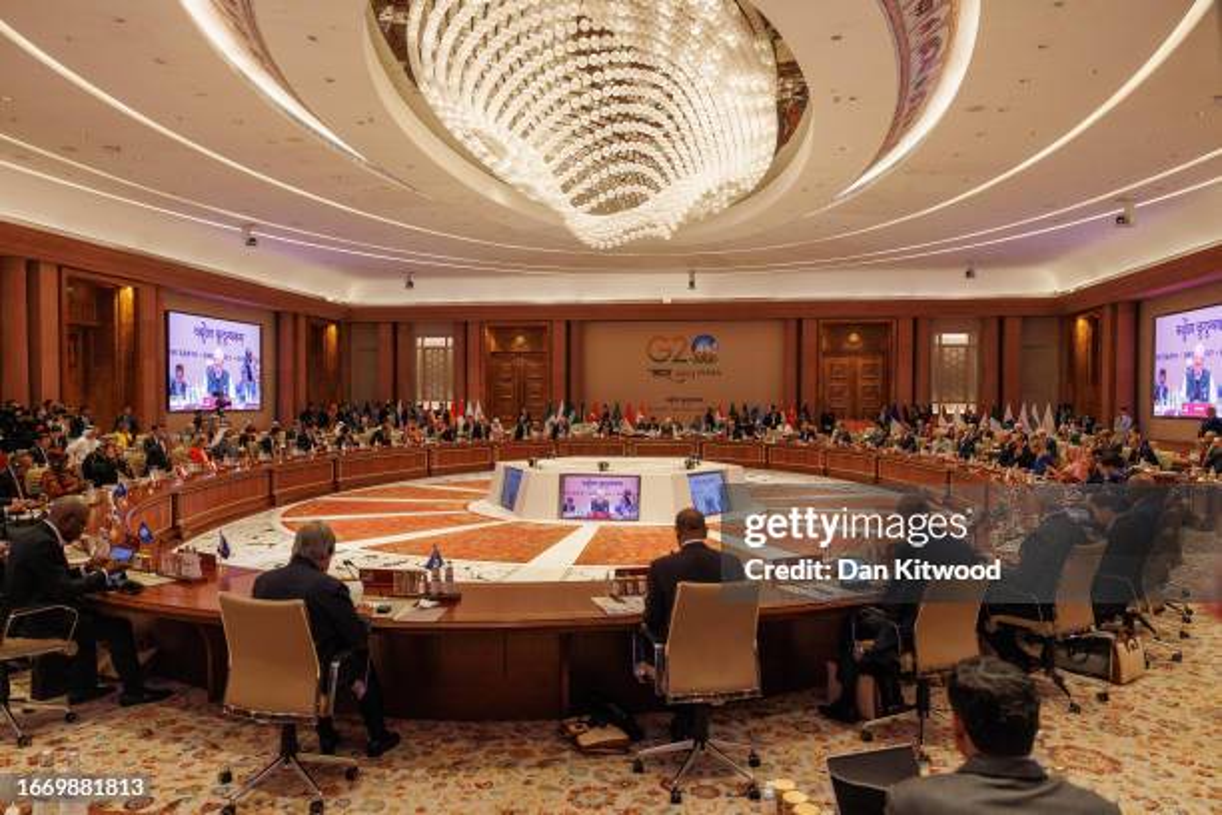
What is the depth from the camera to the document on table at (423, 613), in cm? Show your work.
Edge pixels: (392, 616), (444, 616)
True span across the line of sight ≈ 26.2 cm
Span in pixels = 444 − 392 = 52 px
Focal length ≈ 800 px
Distance from the camera = focal length × true span / span in pixels = 800 × 26.2 / 52 = 403.1 cm
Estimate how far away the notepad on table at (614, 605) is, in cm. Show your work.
Edge pixels: (592, 602), (644, 603)
True span across the line of sight ≈ 26.7 cm
Span in pixels = √((644 − 592)² + (603 − 602)²) = 52 px
Distance from the camera = focal length × true span / span in pixels = 800 × 26.7 / 52 = 410.8 cm
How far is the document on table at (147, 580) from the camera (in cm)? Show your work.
Edge pixels: (127, 575), (173, 581)
True span across the line of sight ≈ 26.9 cm
Span in pixels = √((173 − 127)² + (581 − 575)²) = 46 px
Distance from the camera = focal length × true span / span in pixels = 800 × 26.9 / 46 = 467.8 cm
